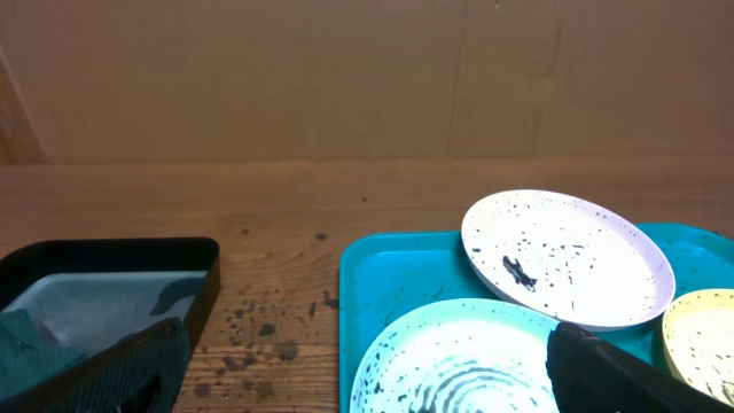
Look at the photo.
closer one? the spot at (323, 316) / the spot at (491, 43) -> spot at (323, 316)
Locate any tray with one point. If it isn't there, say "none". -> (396, 281)
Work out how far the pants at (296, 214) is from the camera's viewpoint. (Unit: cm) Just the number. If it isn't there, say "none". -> none
